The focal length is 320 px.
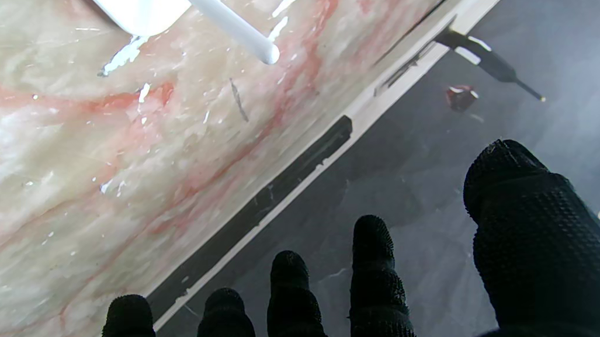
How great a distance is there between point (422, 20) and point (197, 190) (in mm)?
628

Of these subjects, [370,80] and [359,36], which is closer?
[359,36]

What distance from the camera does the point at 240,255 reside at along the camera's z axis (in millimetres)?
571

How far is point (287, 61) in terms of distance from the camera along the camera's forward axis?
393 millimetres

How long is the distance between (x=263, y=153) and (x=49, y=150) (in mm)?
352

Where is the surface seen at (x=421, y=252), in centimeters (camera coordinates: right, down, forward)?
(21.6, 15.0, 55.7)

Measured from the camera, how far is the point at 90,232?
0.320 m

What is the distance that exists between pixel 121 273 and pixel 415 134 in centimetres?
56.1

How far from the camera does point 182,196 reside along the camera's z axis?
42.9 centimetres

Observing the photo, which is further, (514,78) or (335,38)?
(514,78)

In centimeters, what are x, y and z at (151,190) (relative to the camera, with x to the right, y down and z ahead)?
(-16.4, 2.4, 35.4)

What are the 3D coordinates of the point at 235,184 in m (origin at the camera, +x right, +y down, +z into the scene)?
(-0.111, 0.028, 0.553)

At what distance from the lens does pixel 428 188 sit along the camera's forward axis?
1.957 feet

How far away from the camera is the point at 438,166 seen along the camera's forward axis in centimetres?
61.1

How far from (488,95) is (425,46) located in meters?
0.171

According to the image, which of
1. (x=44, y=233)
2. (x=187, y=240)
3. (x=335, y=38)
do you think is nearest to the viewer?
(x=44, y=233)

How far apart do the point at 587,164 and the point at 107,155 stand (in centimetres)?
79.4

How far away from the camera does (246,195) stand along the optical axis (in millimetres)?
604

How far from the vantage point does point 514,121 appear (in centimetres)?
64.0

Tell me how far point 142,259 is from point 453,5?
2.705ft

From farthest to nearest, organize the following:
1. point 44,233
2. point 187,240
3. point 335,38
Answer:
point 187,240 > point 335,38 > point 44,233

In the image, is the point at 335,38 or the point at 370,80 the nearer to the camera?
the point at 335,38

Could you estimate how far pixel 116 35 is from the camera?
20.1cm
